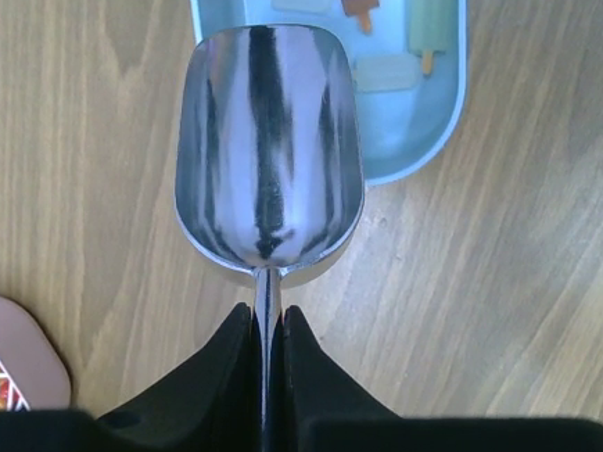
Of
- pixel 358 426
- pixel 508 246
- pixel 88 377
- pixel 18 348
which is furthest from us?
pixel 88 377

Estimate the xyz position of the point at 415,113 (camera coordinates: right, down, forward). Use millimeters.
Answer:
(49, -49, 239)

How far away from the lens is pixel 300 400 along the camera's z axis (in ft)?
0.267

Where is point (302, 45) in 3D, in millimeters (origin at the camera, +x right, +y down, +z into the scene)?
(0, -41, 124)

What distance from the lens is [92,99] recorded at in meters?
0.286

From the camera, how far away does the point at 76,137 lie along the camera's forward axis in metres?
0.296

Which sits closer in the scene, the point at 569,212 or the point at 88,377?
the point at 569,212

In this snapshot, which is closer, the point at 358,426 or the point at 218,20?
the point at 358,426

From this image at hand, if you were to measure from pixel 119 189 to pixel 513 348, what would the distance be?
22.2cm

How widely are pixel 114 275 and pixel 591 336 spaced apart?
0.255 meters

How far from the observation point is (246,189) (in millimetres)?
122

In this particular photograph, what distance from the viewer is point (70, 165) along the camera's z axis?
0.303 m

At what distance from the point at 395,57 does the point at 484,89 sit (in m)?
0.040

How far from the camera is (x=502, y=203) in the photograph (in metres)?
0.246

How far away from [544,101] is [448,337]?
0.392 feet

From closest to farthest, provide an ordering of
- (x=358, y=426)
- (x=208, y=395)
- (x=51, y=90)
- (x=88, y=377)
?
(x=358, y=426), (x=208, y=395), (x=51, y=90), (x=88, y=377)

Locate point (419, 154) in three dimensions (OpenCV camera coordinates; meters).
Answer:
(0.046, -0.028, 0.215)

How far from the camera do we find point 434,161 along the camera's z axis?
0.816ft

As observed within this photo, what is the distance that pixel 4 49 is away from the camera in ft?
0.956

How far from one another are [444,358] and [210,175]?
195mm

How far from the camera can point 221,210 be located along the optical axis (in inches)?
4.89

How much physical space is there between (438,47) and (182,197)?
14.2 cm

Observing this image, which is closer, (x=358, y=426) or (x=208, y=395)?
(x=358, y=426)
